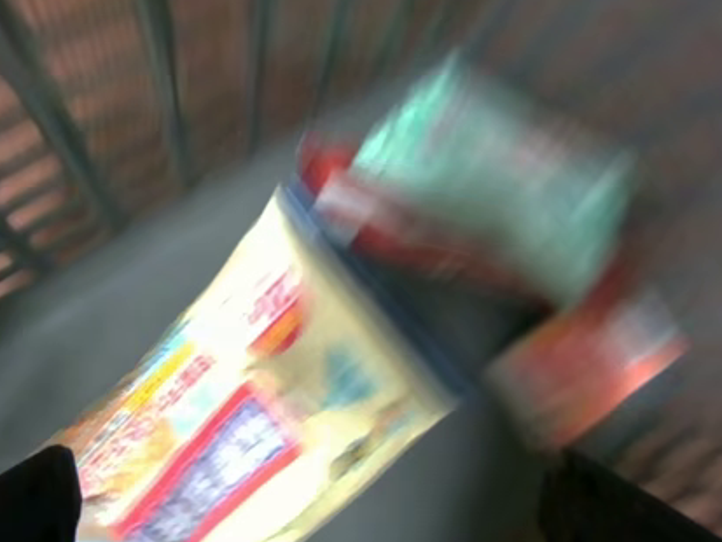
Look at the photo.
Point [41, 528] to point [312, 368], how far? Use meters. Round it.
0.20 m
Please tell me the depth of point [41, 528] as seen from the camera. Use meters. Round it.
0.08 m
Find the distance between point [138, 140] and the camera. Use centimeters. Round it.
19 cm
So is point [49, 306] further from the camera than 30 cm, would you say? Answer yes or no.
no
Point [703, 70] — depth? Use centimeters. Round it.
24 cm
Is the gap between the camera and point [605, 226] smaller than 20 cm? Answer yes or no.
no
